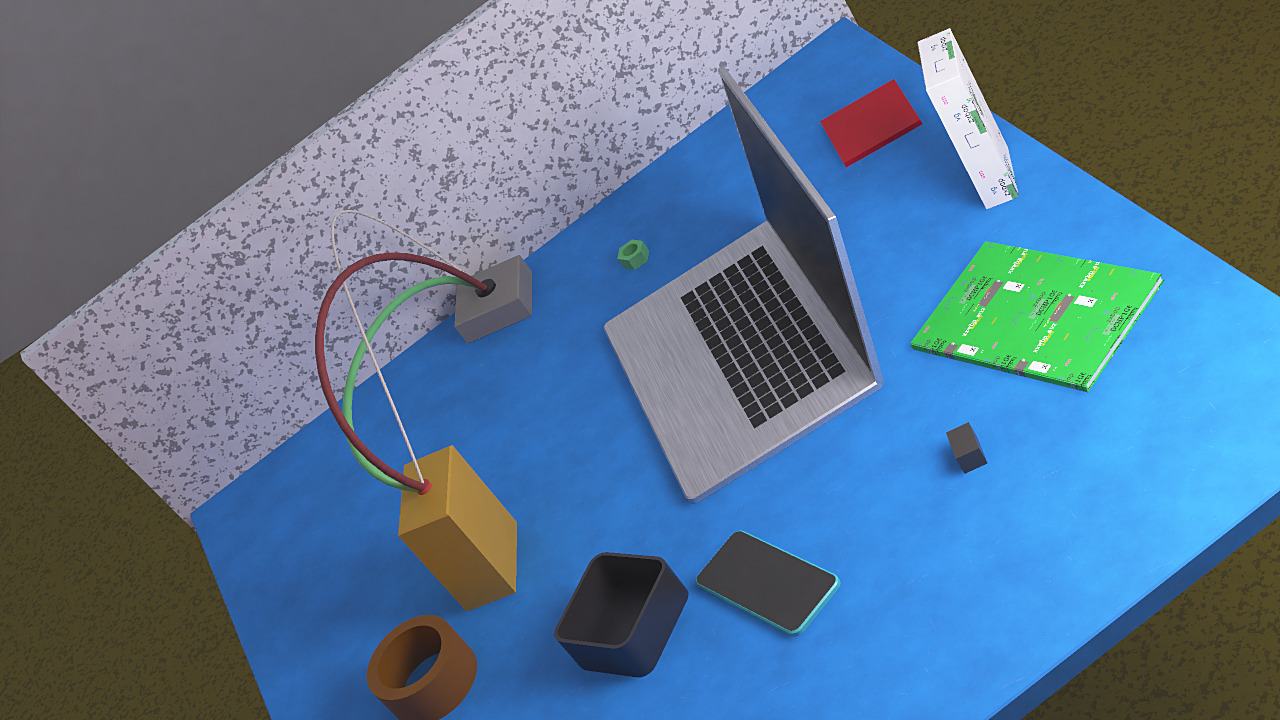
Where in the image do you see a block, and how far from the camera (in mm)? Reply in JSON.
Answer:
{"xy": [966, 448], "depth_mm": 1791}

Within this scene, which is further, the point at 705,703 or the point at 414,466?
the point at 414,466

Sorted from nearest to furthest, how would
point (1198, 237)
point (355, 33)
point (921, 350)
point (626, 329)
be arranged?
point (921, 350), point (626, 329), point (1198, 237), point (355, 33)

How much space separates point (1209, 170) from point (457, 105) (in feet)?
4.40

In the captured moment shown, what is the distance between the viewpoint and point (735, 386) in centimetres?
202.9

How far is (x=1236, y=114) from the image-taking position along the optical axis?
3.07 meters

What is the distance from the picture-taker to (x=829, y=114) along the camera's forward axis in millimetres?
2304

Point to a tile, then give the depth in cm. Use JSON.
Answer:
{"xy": [870, 123], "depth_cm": 223.9}

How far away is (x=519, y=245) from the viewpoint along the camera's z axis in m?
2.40

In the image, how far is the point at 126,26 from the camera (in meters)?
4.20

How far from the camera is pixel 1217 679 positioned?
239.0cm

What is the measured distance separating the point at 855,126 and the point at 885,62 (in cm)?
12.1

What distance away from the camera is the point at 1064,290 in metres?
1.89

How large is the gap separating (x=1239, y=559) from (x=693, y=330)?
86.4 cm

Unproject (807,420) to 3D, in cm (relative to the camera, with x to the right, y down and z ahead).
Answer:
(17.0, 6.2, 193.9)

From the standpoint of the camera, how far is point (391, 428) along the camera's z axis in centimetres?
230.1

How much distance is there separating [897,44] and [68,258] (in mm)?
2035

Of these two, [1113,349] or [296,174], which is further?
[296,174]

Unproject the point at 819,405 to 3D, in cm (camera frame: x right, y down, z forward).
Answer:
(18.3, 4.6, 194.6)
